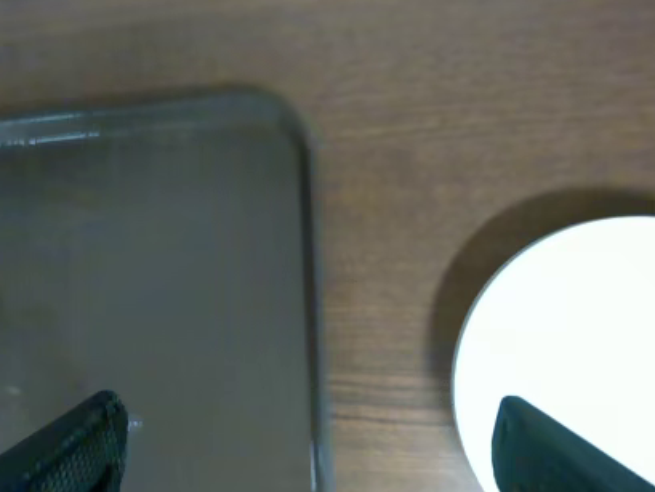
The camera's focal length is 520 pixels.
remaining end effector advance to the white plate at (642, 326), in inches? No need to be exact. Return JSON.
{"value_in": 7}
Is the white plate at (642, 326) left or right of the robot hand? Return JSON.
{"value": "right"}
